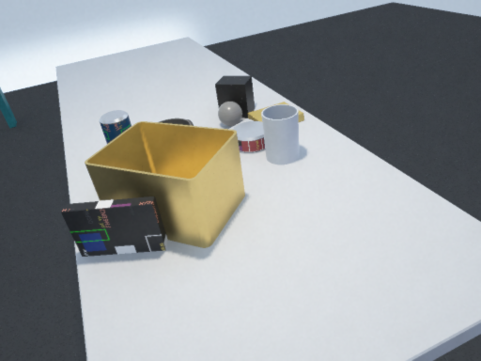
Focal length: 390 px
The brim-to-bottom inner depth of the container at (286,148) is 9 centimeters.
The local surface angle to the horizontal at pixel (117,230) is 90 deg.
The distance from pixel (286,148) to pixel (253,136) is 9 centimeters.
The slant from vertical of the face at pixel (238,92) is 0 deg.
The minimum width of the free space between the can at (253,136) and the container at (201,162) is 13 centimeters.
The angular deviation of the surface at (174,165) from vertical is 0 deg.
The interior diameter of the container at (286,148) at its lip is 6 centimeters.
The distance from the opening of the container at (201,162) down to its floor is 12 centimeters.
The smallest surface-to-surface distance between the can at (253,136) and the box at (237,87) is 9 centimeters.
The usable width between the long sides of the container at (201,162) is 14 centimeters.
